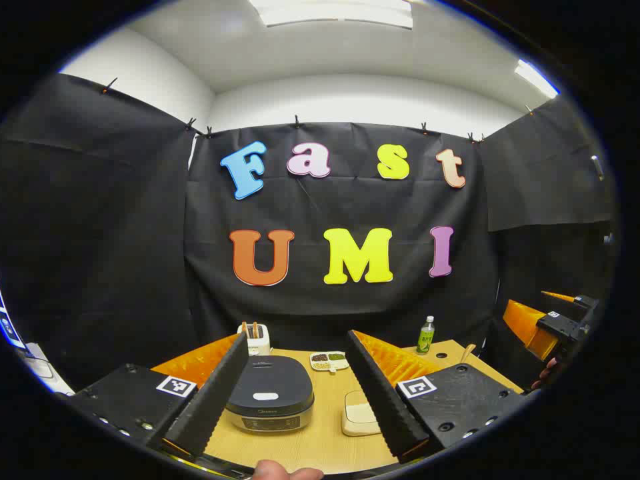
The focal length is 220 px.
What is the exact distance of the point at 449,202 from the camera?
96.8 centimetres

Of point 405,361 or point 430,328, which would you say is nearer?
point 405,361

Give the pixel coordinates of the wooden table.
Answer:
[319,443]

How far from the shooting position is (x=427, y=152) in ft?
3.307

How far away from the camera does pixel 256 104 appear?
1.364m

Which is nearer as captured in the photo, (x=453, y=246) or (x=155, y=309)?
(x=155, y=309)

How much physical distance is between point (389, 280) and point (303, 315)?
0.444 metres

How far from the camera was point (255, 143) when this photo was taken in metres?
0.986

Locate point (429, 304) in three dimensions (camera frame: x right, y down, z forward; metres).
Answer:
(0.547, 0.355, 0.909)

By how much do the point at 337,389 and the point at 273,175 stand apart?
3.445 feet

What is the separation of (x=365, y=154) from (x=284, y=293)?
87.2cm

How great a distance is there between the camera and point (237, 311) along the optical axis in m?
0.908

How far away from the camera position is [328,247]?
97.5 cm

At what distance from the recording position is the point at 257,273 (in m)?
0.941

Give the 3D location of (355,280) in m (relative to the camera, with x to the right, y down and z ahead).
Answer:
(0.167, 0.211, 0.961)

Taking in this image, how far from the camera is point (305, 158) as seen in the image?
0.990 meters

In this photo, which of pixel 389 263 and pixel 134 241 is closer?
pixel 134 241

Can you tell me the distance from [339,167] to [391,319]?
2.884ft
